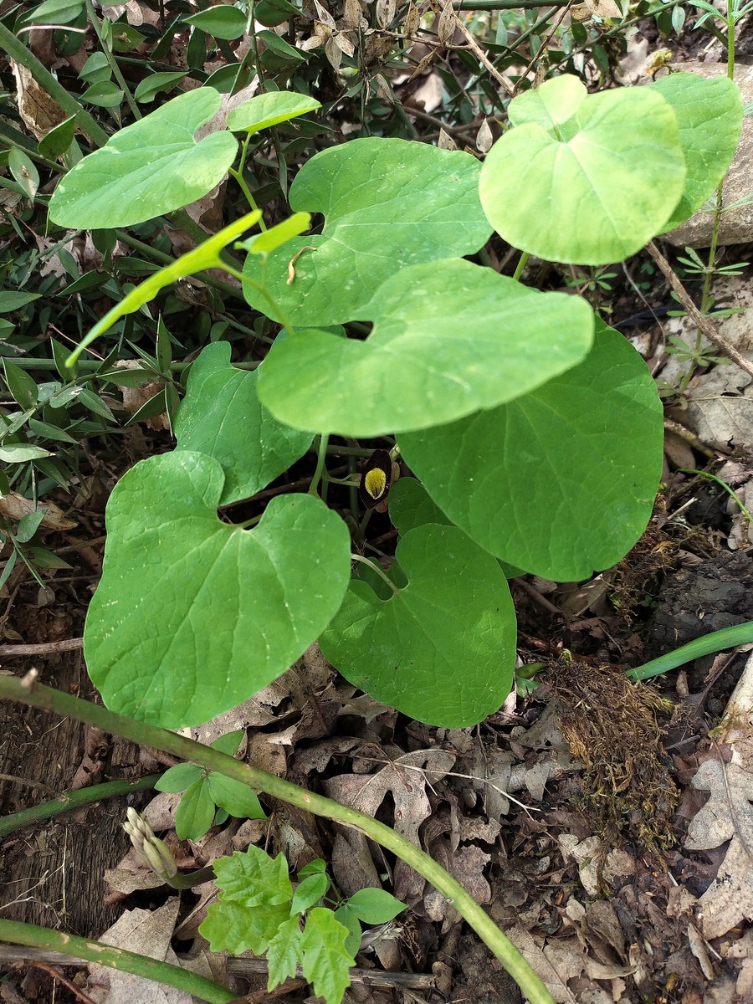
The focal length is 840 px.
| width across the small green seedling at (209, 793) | 0.040 m |
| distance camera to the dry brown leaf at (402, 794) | 0.342 m |
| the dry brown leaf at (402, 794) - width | 0.051 m |
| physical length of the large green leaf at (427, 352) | 0.087 m |
